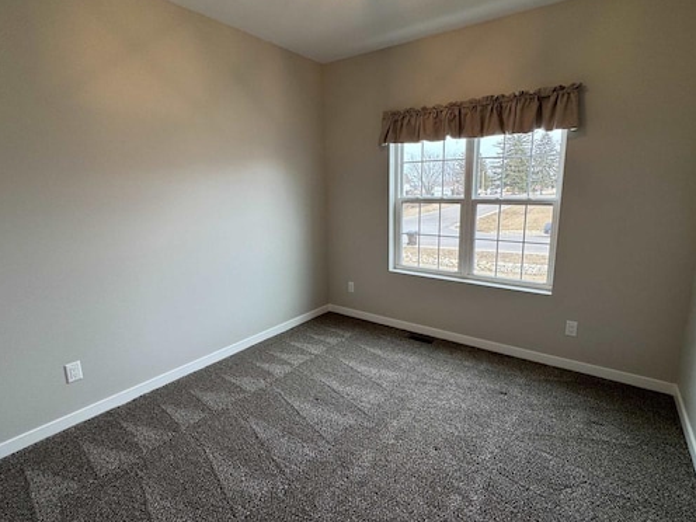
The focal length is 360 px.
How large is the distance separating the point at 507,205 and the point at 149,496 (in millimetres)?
2873

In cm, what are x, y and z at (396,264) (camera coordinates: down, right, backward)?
(3, 48, -353)

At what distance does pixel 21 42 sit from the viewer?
181 cm

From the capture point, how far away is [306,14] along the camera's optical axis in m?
2.50

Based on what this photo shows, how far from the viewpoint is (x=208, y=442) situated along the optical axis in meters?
2.02

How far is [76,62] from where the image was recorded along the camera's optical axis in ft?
6.54

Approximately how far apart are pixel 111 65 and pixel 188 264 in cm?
132

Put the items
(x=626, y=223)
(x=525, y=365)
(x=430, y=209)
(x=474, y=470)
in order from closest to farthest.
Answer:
(x=474, y=470) → (x=626, y=223) → (x=525, y=365) → (x=430, y=209)

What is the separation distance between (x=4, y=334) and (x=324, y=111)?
2970mm

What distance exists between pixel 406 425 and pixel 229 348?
5.28 feet

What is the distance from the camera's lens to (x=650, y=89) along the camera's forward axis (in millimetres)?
2140

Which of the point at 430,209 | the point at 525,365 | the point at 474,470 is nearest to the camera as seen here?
the point at 474,470

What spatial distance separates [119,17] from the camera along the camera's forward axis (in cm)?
213

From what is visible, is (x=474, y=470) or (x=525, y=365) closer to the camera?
(x=474, y=470)

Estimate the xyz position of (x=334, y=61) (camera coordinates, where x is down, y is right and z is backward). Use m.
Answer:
(-1.93, -0.12, -3.45)

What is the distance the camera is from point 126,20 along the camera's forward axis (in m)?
2.16

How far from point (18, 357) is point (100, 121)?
1.37 meters

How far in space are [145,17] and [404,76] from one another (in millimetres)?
1937

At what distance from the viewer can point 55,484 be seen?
1756mm

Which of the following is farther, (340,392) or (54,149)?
(340,392)

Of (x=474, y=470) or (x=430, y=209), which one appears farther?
(x=430, y=209)

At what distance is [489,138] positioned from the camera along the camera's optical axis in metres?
2.84

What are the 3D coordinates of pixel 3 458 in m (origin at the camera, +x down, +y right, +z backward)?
(1.02, -1.78, -1.93)
